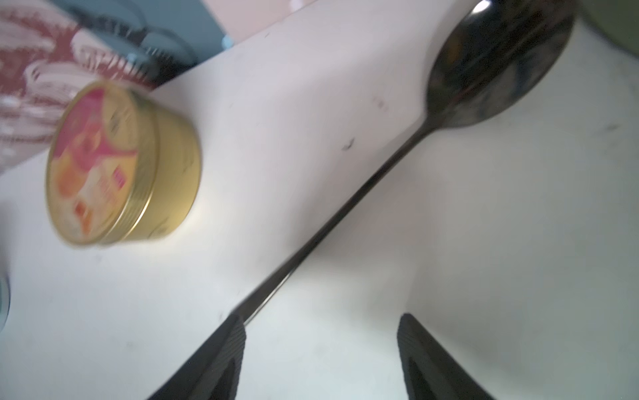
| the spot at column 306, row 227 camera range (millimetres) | 127 |
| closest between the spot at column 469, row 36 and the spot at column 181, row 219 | spot at column 469, row 36 |
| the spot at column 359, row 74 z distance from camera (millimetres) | 124 |
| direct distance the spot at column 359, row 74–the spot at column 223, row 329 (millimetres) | 129 |
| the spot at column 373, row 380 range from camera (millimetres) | 107 |
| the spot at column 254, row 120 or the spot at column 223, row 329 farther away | spot at column 254, row 120 |
